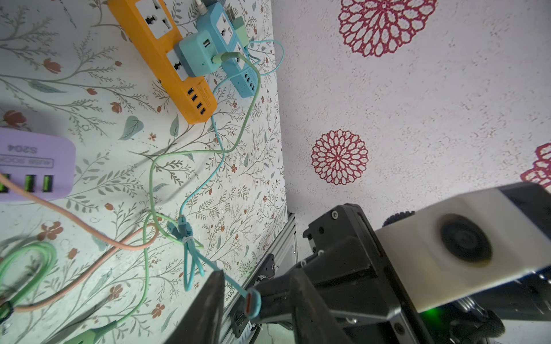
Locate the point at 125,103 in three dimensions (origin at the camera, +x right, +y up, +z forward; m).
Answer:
(-0.159, 0.073, 0.224)

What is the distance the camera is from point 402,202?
556 mm

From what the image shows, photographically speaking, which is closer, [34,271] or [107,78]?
[34,271]

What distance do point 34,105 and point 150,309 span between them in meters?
0.25

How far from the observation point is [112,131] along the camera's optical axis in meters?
0.21

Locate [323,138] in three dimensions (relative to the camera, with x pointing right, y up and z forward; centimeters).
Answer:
(20.1, 9.7, 63.0)

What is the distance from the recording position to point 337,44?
1.790 feet

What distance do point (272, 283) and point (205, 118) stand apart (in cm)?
23.7

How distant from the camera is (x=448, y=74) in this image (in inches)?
17.63

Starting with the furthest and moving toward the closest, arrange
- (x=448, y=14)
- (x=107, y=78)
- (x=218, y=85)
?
1. (x=448, y=14)
2. (x=218, y=85)
3. (x=107, y=78)

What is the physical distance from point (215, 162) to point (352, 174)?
45.3 centimetres

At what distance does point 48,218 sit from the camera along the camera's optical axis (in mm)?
173

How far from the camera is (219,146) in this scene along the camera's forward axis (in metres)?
0.36

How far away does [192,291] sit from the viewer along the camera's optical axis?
316 millimetres

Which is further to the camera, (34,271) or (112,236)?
(112,236)

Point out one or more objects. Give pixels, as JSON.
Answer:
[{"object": "teal cable plug", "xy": [253, 303]}]

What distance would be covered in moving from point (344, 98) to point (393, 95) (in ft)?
0.40

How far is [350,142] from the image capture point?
1.946ft
